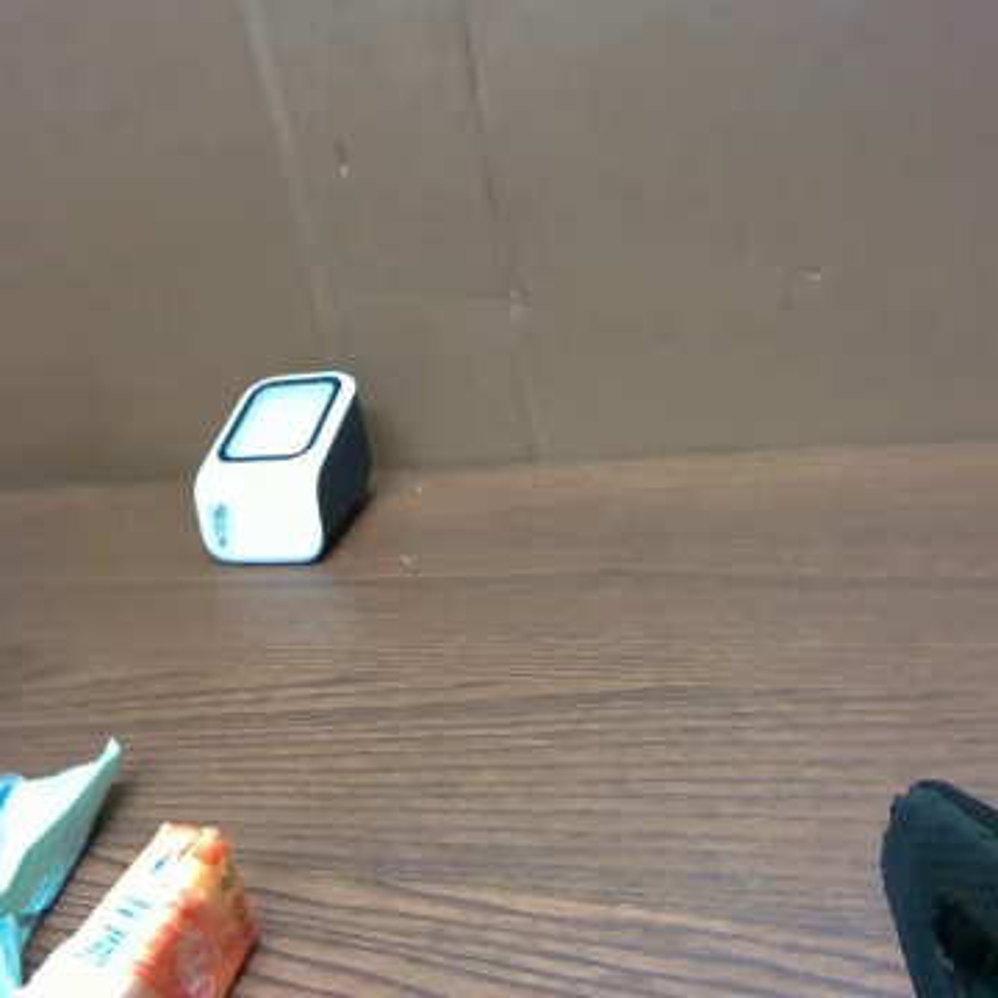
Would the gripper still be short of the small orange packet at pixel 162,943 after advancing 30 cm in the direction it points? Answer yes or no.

No

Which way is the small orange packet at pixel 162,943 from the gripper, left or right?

Left

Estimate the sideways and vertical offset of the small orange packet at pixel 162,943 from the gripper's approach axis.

Left: 8.9 cm, down: 16.1 cm

